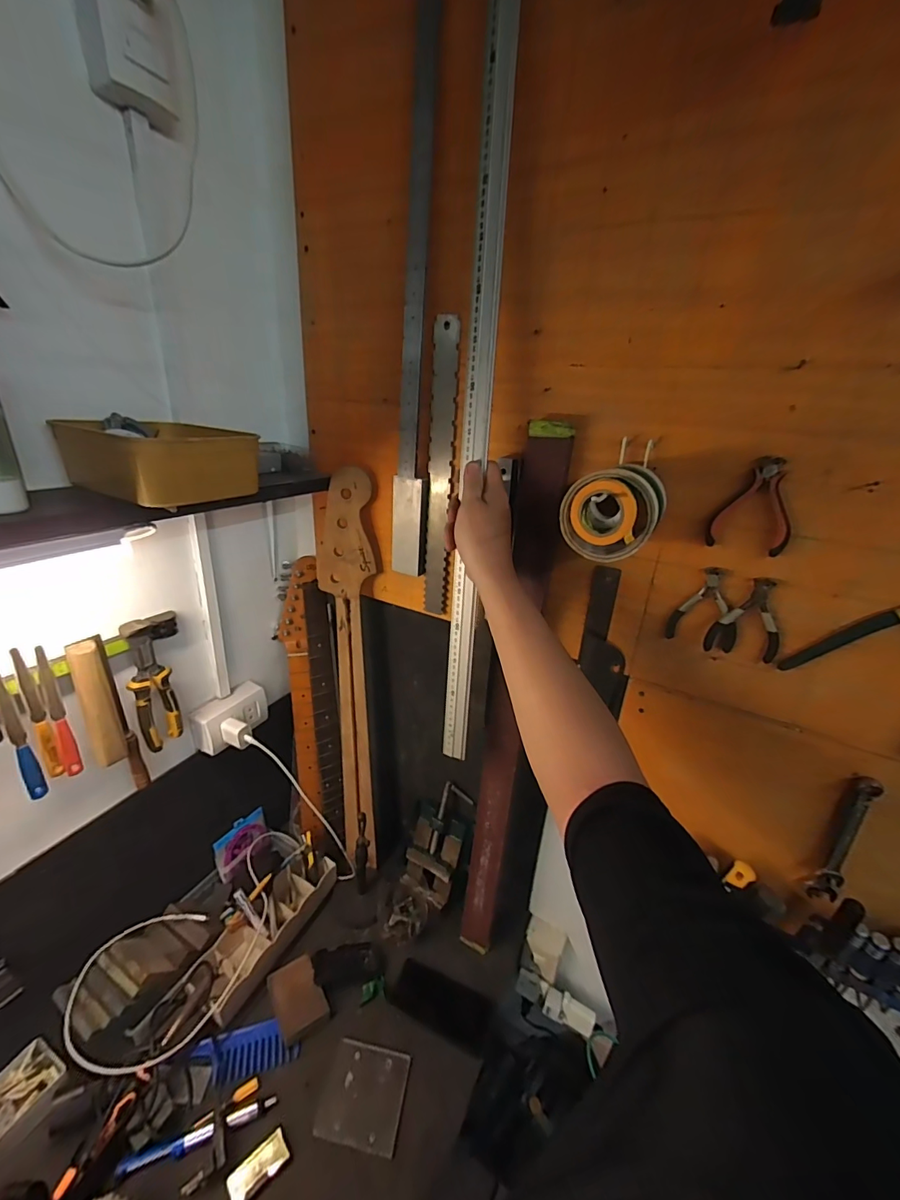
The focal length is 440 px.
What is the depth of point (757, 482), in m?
0.463
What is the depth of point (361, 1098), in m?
0.641
